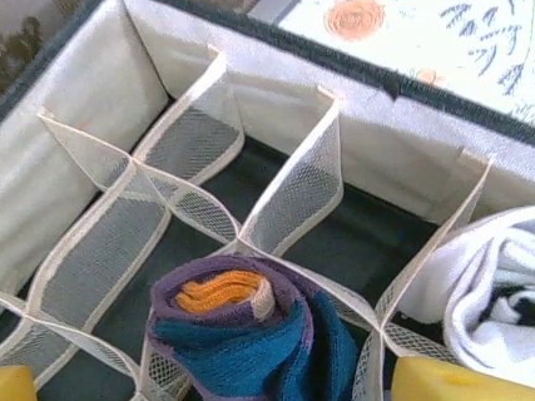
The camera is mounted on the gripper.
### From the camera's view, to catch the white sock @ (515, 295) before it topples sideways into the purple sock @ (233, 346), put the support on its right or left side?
Left

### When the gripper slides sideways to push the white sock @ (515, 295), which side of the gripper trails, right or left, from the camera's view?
Left

